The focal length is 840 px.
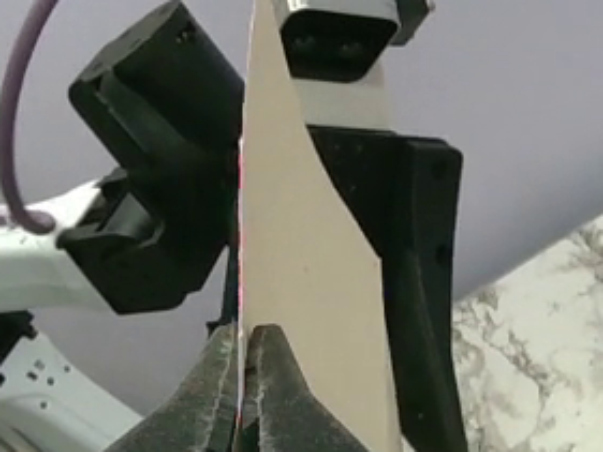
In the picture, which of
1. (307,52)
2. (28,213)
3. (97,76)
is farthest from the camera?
(28,213)

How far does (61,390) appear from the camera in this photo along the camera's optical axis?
0.627m

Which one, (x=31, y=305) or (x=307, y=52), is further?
(x=31, y=305)

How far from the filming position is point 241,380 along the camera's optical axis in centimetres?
11.2

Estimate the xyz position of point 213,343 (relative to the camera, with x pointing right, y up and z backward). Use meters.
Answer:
(-0.014, -0.018, -0.131)

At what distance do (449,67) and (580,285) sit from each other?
253 mm

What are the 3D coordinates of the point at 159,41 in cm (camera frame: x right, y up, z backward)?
(-6.0, 7.8, -35.4)

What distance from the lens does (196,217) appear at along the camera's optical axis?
0.406m

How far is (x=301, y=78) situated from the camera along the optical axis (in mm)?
312

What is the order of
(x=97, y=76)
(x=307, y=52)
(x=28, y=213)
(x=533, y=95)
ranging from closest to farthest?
(x=307, y=52) < (x=97, y=76) < (x=28, y=213) < (x=533, y=95)

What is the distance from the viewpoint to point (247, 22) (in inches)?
31.22

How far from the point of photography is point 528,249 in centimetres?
95.8

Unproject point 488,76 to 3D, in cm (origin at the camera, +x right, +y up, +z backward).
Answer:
(18.9, 15.2, -85.8)

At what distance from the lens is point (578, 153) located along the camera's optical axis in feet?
2.994

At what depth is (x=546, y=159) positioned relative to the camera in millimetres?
911

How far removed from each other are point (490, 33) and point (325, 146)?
58.3 centimetres

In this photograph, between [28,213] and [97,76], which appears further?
[28,213]

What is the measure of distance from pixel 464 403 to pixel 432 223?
52.9 cm

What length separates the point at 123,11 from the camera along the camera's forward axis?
30.53 inches

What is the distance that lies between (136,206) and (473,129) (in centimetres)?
53.4

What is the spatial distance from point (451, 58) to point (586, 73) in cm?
14.8

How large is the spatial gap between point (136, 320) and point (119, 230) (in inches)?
20.72

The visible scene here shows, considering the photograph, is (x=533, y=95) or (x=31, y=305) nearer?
(x=31, y=305)
